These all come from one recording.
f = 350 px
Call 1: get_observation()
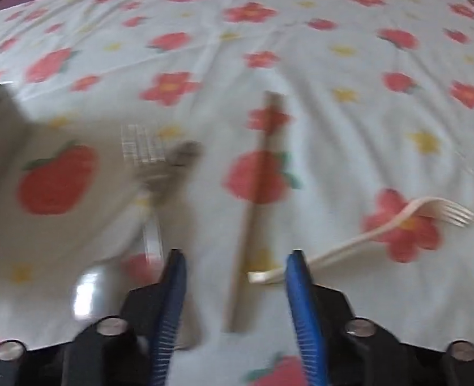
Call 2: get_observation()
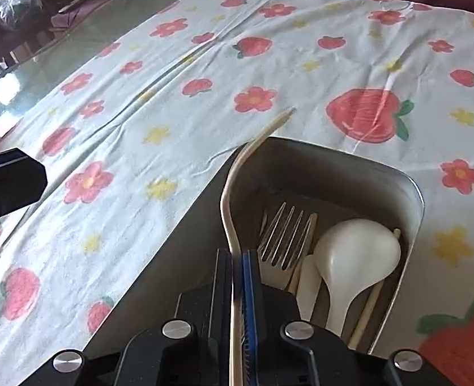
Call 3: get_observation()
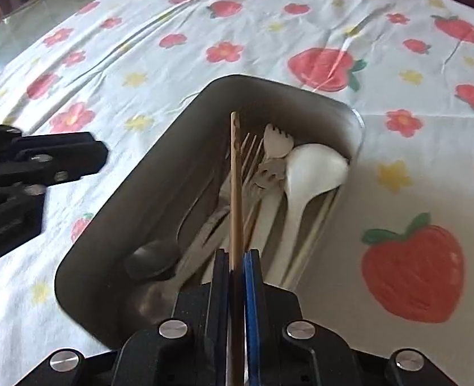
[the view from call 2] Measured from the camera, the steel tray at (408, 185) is 18 centimetres away.
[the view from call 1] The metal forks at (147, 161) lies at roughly 26 centimetres from the camera.
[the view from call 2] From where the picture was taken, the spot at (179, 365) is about 7 centimetres away.
